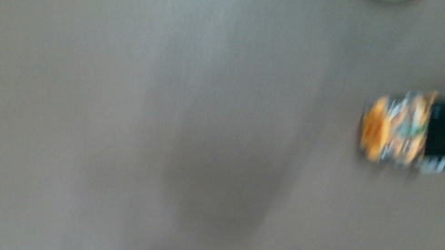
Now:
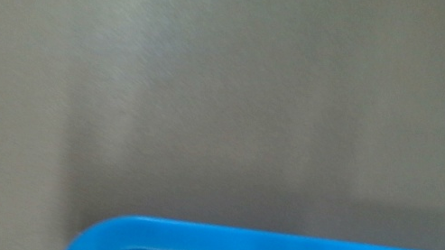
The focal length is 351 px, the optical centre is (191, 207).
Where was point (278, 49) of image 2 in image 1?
out of view
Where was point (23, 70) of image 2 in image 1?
[115, 228]
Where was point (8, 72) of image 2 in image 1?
[105, 227]
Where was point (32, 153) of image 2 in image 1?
out of view
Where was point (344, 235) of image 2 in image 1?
out of view
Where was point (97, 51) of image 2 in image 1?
[168, 227]
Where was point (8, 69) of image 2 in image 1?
[105, 225]
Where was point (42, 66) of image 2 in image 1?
[129, 228]
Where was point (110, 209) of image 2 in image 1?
out of view
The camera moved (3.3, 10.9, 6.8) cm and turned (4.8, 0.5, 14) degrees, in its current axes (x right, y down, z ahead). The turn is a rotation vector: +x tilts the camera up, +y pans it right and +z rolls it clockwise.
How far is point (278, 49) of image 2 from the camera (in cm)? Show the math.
In image 1: out of view, so can't triangulate
Estimated depth ≈ 16.7 cm
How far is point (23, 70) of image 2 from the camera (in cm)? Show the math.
In image 1: (115, 228)
Lens distortion: small
Corrected for the turn = (115, 228) rotated by (-4.8, -0.5, -14) degrees = (122, 276)
Disparity in y = 276 - 70 = 206 px
Pixels from centre = 276 - 207 = 69 px
Depth = (focal length × move down - pixels from centre × move ahead) / disparity = (351 × 10.9 - 69 × 6.8) / 206 = (3825.9 - 469.2) / 206 = 3356.7 / 206 = 16.3 cm
